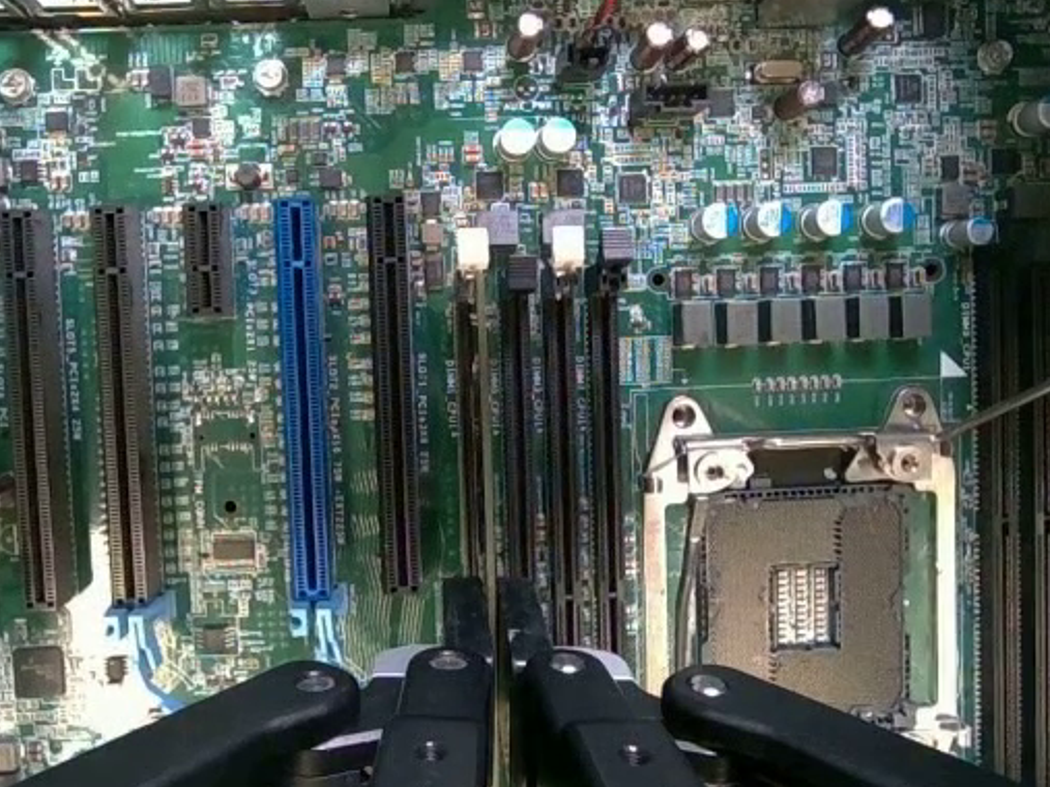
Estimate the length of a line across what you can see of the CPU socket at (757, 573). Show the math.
Real size ≈ 7.8 cm
Opposite edges: (645, 577), (958, 566)
Size in pixels = √((958 − 645)² + (577 − 566)²) = 313 px
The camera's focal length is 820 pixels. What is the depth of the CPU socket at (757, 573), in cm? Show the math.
Distance = focal length × real size / size in pixels = 820 × 7.8 / 313 = 20.4 cm
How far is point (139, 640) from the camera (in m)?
0.179
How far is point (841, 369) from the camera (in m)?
0.195
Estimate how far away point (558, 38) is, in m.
0.190
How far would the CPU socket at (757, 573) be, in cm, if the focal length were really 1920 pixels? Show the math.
Distance = focal length × real size / size in pixels = 1920 × 7.8 / 313 = 47.8 cm
